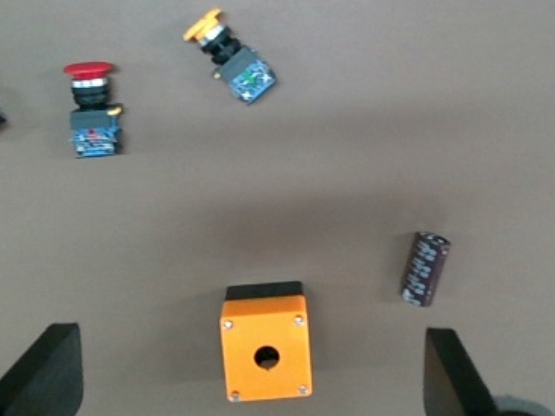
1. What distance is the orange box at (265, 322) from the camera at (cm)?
48.8 cm, roughly.
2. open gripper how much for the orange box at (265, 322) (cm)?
Around 7.1 cm across.
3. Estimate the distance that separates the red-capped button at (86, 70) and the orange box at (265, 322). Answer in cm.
Just about 25.5 cm.
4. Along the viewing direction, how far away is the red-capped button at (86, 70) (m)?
Somewhere near 0.477 m.
